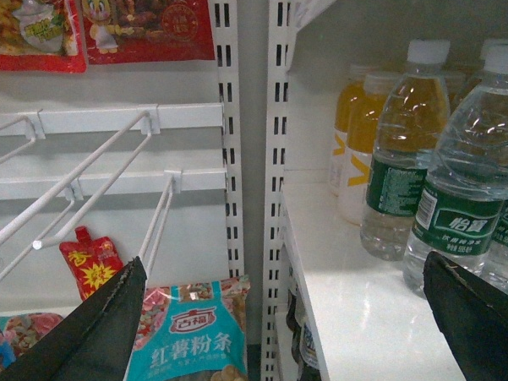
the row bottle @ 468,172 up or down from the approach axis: down
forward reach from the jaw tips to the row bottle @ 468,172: 15.9 cm
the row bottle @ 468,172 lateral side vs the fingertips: right
